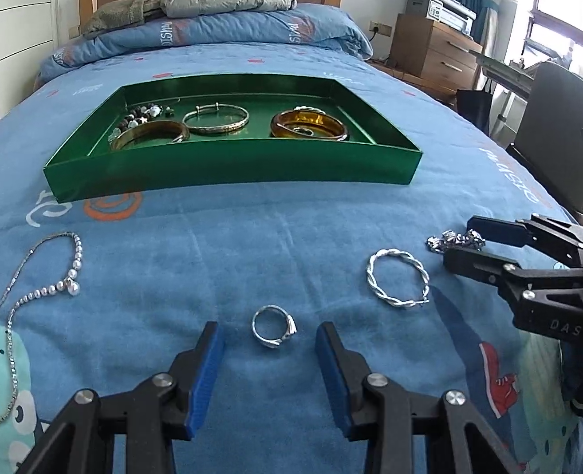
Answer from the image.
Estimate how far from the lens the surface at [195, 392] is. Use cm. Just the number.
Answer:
6.7
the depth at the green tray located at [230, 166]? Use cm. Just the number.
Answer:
17.7
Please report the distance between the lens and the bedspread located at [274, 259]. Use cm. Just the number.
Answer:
14.6
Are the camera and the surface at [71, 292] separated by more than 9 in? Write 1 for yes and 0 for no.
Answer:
0
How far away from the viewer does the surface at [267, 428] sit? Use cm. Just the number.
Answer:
9.0
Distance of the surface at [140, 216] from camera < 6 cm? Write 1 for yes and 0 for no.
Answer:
0
